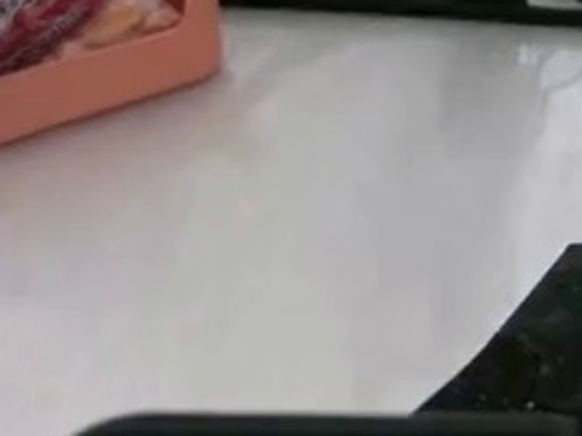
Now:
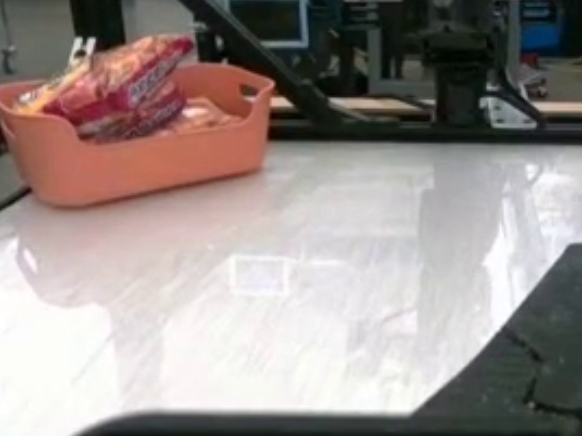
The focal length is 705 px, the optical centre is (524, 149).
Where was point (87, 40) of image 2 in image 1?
out of view
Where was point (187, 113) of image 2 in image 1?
[108, 6]
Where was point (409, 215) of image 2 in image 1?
[388, 183]
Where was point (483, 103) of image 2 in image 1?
out of view
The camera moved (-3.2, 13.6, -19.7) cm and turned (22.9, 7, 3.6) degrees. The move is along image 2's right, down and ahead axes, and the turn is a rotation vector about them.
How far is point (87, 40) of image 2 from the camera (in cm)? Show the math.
Same point in image 1: out of view, so can't triangulate
Depth ≈ 69.1 cm
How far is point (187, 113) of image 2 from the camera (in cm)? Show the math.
Same point in image 1: (108, 6)
Lens distortion: small
Corrected for the turn = (108, 6) rotated by (-22.9, -7, -3.6) degrees = (-22, 324)
Parallax in y = 324 − 113 = 211 px
Pixels from centre = 324 − 149 = 175 px
Depth = (focal length × move down − pixels from centre × move ahead) ÷ parallax = (705 × 13.6 − 175 × (-19.7)) ÷ 211 = (9588 − (-3447.5)) ÷ 211 = 13035.5 ÷ 211 = 61.8 cm
